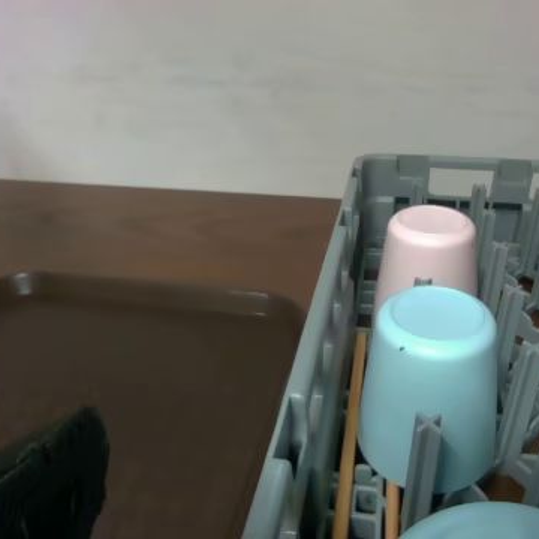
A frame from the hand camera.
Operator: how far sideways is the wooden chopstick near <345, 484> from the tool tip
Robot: 0.4 cm to the right
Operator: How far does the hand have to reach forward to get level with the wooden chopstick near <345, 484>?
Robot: 10.8 cm
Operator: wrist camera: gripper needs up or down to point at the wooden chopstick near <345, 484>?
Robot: down
